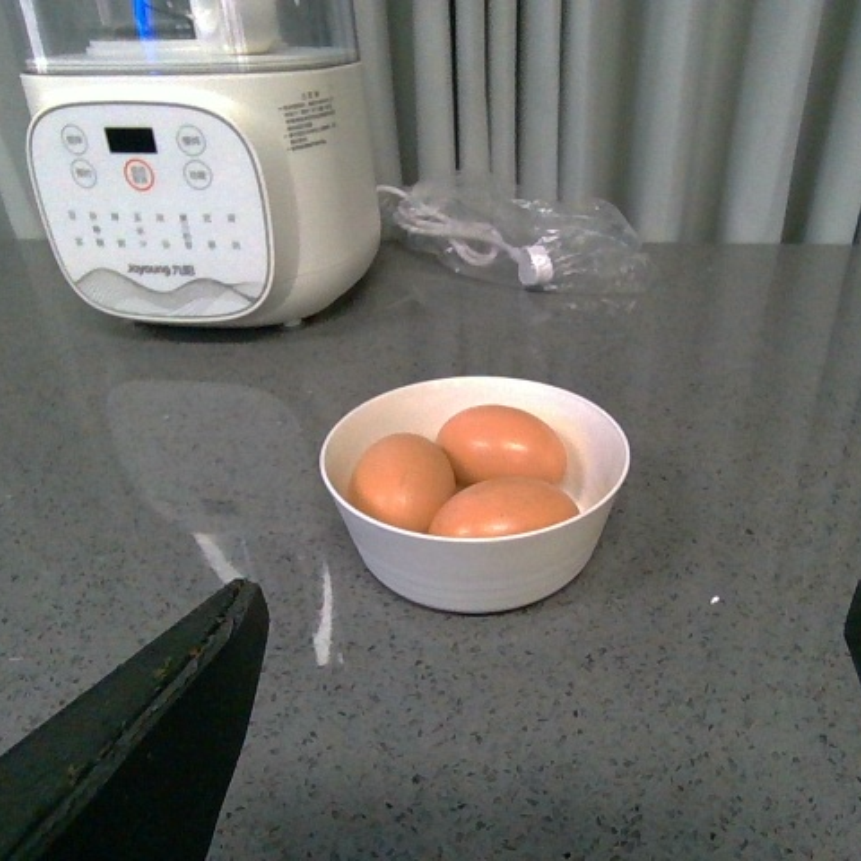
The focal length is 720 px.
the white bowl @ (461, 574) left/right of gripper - Left.
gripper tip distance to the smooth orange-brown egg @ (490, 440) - 200 mm.
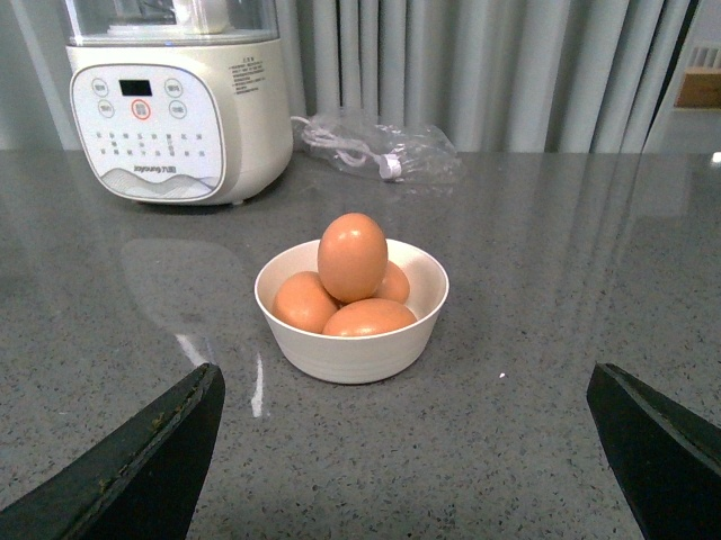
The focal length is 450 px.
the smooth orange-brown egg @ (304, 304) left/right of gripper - Left.
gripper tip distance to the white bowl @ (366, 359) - 145 mm.
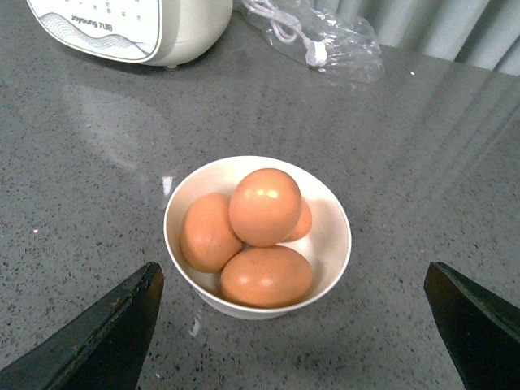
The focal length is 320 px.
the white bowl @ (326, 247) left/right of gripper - Right.
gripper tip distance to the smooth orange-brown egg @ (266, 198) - 79 mm.
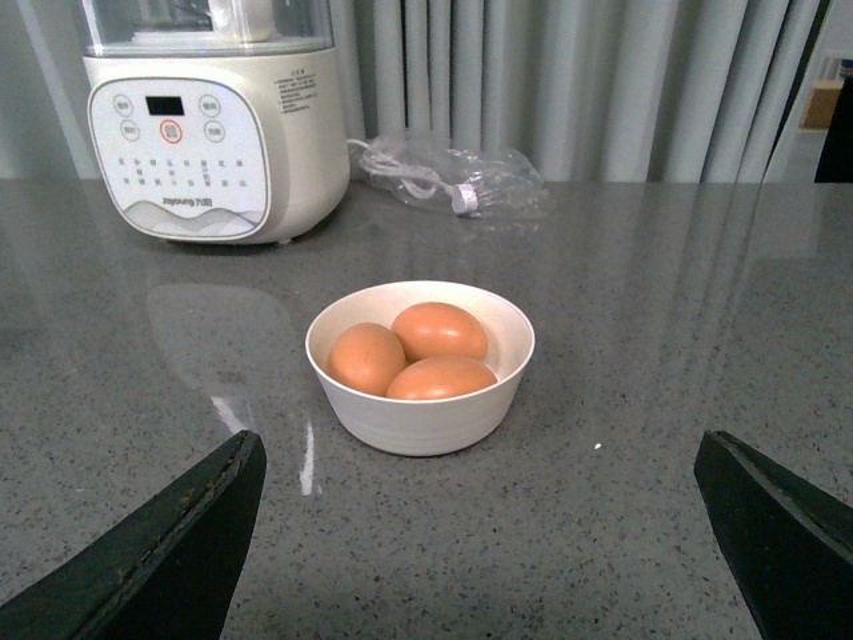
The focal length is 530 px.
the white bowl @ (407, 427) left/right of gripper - Left.
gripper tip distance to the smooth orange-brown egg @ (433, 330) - 200 mm.
